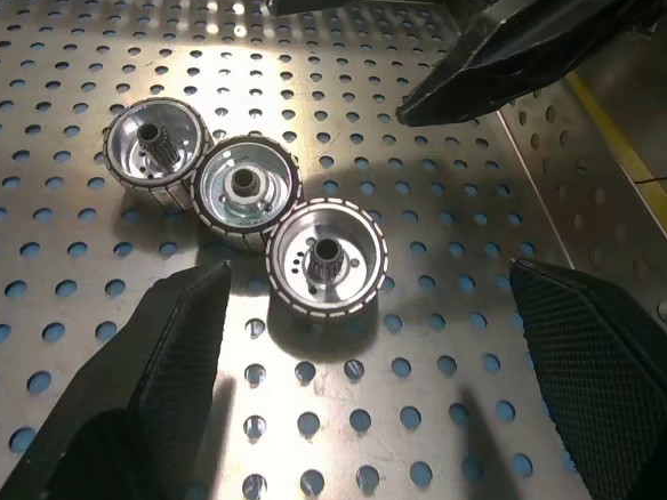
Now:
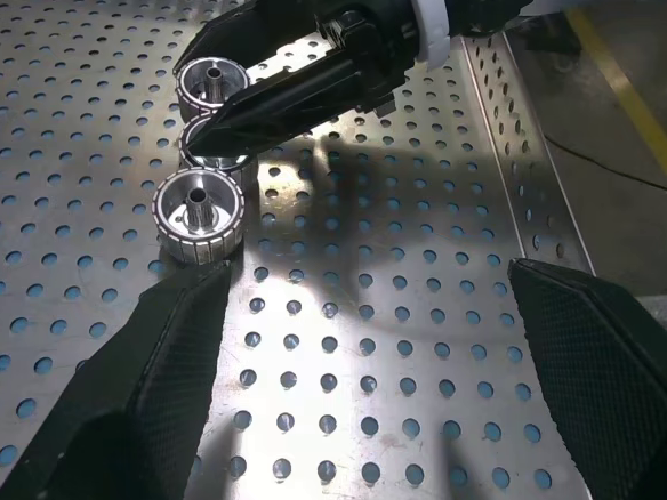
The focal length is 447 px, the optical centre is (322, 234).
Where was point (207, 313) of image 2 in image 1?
on the gripper
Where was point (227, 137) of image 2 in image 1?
moved
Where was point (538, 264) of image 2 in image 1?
on the gripper
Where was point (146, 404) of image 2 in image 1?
on the gripper
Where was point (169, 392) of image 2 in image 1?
on the gripper
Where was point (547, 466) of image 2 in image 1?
out of view
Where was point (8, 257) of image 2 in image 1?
out of view
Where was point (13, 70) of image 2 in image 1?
out of view
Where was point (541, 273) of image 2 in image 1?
on the gripper
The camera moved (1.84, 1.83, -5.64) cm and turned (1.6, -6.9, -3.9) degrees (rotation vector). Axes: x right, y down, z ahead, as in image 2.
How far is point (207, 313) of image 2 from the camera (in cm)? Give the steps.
In image 1: it moves with the camera, so can't triangulate
Depth by eye ≈ 8.6 cm
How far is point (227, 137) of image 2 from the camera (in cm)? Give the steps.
In image 1: it moved, so can't triangulate
Depth by eye ≈ 18.1 cm
